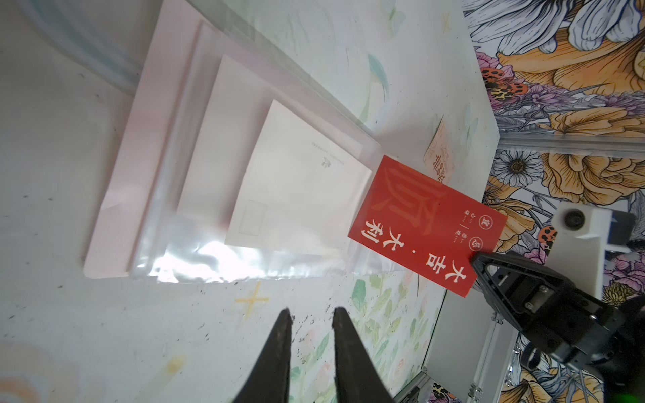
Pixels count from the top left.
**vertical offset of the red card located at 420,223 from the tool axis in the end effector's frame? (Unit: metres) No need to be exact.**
0.05 down

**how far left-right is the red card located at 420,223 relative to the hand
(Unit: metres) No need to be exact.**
0.11 right

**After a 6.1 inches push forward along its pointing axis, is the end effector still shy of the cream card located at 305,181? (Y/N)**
N

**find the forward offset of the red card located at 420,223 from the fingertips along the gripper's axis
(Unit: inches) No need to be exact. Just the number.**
6

